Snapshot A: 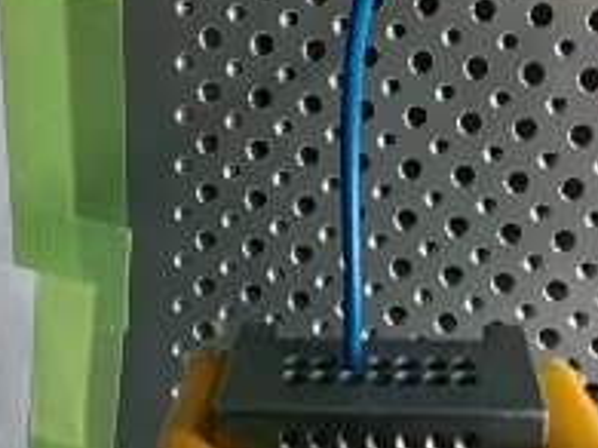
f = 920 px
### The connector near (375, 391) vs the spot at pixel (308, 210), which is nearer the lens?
connector near (375, 391)

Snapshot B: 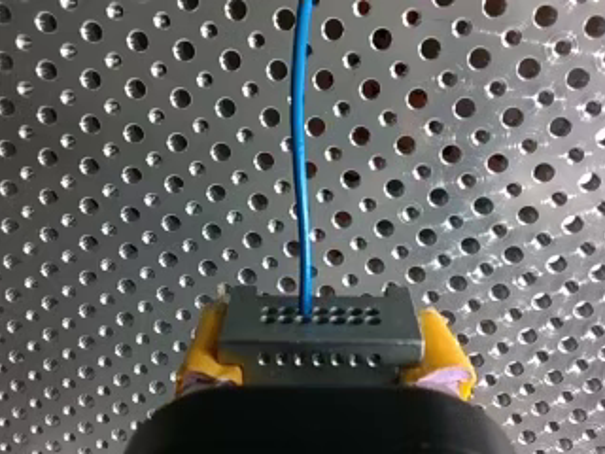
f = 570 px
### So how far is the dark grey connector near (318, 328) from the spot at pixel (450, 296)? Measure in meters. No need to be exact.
0.17

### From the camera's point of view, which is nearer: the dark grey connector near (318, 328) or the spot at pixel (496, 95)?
dark grey connector near (318, 328)

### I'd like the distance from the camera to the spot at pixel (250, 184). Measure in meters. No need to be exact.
0.26

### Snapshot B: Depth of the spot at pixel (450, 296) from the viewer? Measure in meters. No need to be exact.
0.27

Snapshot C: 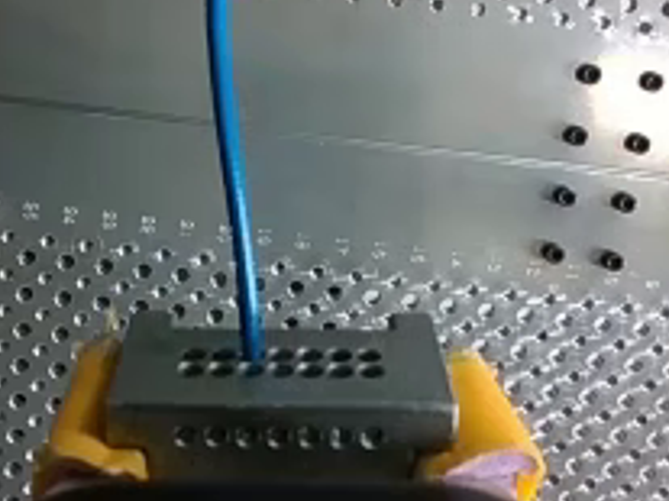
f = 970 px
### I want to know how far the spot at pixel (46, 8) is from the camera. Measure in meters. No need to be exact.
0.46

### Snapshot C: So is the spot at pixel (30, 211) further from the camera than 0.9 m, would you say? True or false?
False.

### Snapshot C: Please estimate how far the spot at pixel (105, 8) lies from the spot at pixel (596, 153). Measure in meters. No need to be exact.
0.25

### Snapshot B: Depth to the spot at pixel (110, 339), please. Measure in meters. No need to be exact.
0.31

